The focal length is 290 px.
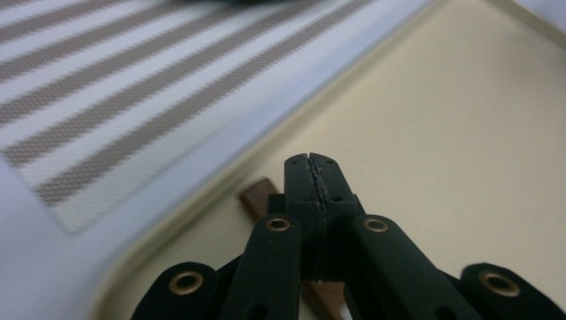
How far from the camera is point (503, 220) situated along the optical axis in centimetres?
15.5

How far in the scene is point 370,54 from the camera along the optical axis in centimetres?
18.6

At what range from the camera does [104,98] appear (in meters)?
0.139

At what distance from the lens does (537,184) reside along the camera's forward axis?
6.82 inches

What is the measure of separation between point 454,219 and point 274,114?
0.356 ft

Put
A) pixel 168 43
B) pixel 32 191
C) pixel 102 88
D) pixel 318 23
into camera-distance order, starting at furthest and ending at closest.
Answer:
1. pixel 318 23
2. pixel 168 43
3. pixel 102 88
4. pixel 32 191

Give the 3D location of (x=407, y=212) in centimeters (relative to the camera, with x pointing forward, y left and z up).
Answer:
(14.4, -6.2, -2.6)

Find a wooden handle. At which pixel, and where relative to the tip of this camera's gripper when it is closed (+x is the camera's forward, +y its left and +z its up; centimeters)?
(258, 196), offset (1.3, 2.0, -0.8)

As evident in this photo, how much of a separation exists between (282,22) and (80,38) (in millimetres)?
118

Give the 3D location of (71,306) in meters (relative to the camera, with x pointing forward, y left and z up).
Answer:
(0.099, 0.073, -0.050)

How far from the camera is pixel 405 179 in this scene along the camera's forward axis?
153 mm

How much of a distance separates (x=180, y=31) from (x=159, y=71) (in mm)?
34

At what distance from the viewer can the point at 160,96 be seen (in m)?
0.146

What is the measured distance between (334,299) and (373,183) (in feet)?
0.230

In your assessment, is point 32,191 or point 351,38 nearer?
point 32,191

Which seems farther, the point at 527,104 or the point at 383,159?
the point at 527,104

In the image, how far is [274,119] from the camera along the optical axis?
155mm

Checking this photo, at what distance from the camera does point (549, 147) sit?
0.631 feet
